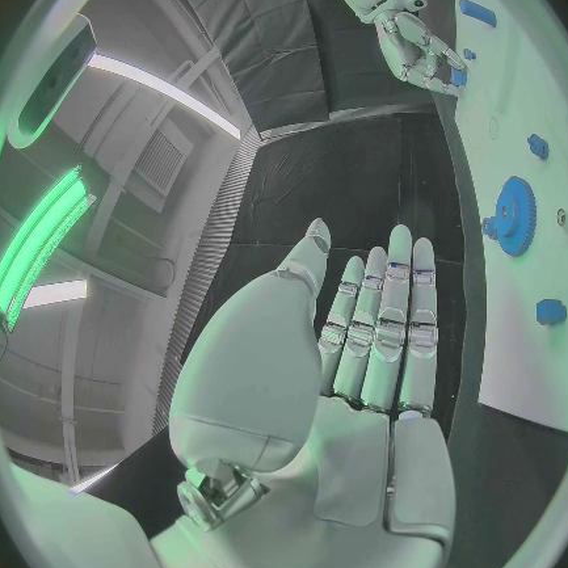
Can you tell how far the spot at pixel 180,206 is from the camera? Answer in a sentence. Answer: The spot at pixel 180,206 is at a depth of 1.751 meters.
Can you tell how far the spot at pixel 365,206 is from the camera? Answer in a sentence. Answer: The spot at pixel 365,206 is at a depth of 0.744 meters.
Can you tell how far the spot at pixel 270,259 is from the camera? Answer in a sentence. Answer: The spot at pixel 270,259 is at a depth of 0.972 meters.
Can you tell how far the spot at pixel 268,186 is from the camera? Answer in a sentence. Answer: The spot at pixel 268,186 is at a depth of 1.166 meters.
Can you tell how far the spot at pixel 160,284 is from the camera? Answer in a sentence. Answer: The spot at pixel 160,284 is at a depth of 1.634 meters.
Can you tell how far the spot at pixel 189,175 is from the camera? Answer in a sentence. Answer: The spot at pixel 189,175 is at a depth of 1.795 meters.
